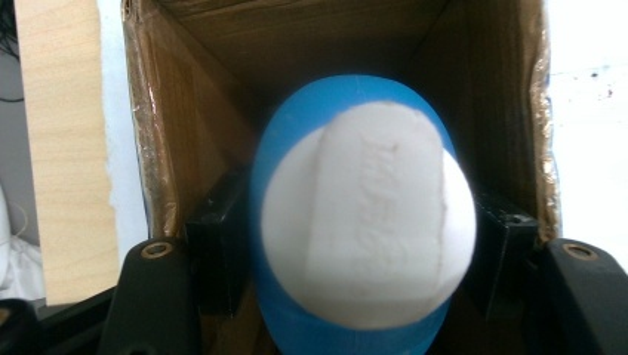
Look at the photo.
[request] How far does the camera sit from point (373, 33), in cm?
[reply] 12.3 centimeters
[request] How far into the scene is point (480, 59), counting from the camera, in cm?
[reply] 9.7 centimeters
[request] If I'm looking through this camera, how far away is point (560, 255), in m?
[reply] 0.067 meters
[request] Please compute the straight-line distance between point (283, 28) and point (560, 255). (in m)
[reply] 0.103 meters
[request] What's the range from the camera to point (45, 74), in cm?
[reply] 27.4 centimeters
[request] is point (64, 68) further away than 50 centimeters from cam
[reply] no
